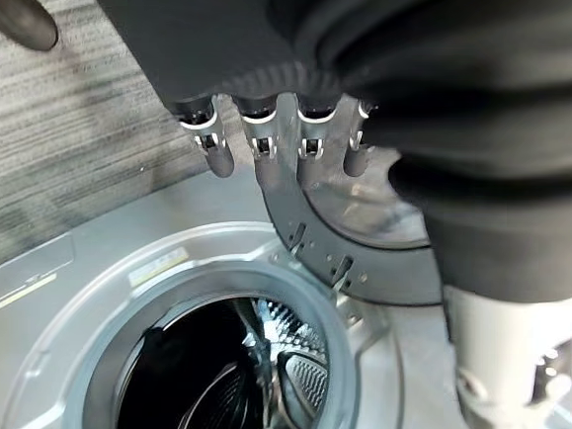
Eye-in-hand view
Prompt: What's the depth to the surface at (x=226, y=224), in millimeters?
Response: approximately 492 millimeters

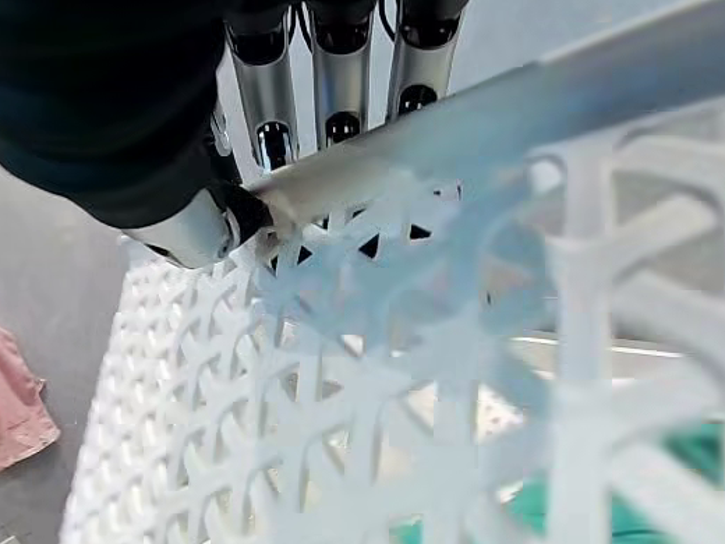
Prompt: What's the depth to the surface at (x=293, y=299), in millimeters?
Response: approximately 101 millimeters

